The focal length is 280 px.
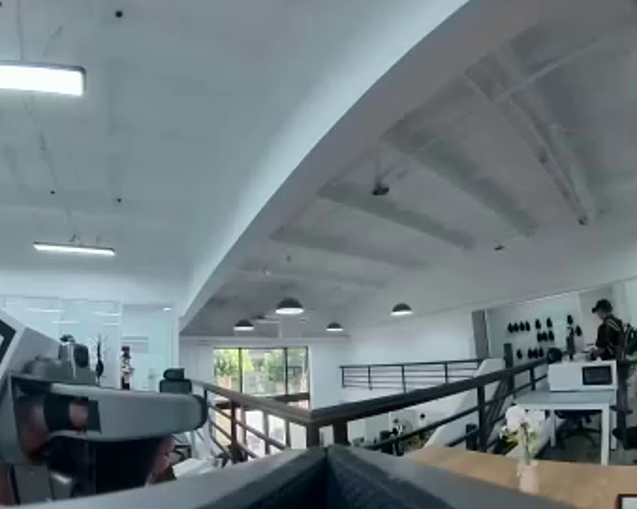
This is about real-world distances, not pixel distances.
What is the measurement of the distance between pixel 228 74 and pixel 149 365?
15.046ft

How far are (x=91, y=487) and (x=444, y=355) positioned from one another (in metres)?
6.96

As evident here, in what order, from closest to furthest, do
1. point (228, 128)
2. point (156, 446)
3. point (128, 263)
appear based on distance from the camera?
point (156, 446) → point (228, 128) → point (128, 263)

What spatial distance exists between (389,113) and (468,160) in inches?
114.90

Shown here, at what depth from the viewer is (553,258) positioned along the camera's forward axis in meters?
4.87

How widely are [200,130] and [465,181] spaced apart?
11.109ft

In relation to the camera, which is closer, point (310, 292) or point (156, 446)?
point (156, 446)

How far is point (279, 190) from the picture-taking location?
1.54 metres

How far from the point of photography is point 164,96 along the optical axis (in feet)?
8.05

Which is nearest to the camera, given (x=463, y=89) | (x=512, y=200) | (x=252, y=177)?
(x=252, y=177)

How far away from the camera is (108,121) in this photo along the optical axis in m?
2.56

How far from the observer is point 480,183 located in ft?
12.61

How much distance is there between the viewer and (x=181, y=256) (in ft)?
17.14

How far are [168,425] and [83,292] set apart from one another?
5753 mm

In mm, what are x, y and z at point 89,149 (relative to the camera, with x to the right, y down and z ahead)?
(-2670, -1351, 2850)

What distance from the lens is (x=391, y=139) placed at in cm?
309.8

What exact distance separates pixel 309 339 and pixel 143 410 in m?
6.80

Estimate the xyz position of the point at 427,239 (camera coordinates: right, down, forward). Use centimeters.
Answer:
(224.0, -35.6, 569.6)

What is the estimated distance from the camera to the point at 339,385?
6496 mm

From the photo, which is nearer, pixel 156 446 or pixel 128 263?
pixel 156 446

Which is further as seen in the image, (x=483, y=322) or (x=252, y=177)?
(x=483, y=322)

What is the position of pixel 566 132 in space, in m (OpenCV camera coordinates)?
(2.671, -1.480, 2.492)

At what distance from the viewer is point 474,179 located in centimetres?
377.6
